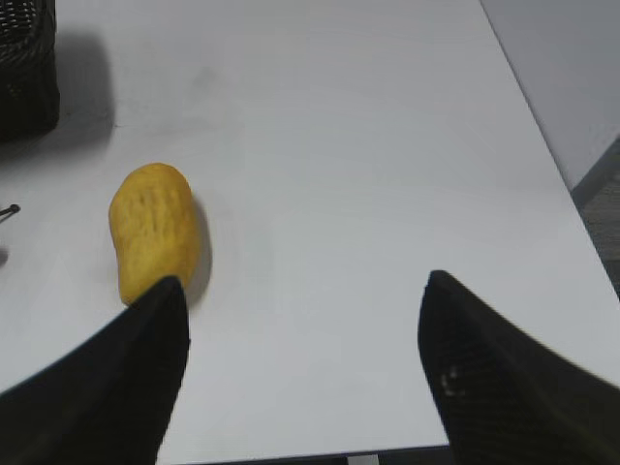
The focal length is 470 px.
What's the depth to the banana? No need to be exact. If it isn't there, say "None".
None
What is the depth value of the mango? No need to be exact. If it isn't there, say "None".
It's about 13 inches away.
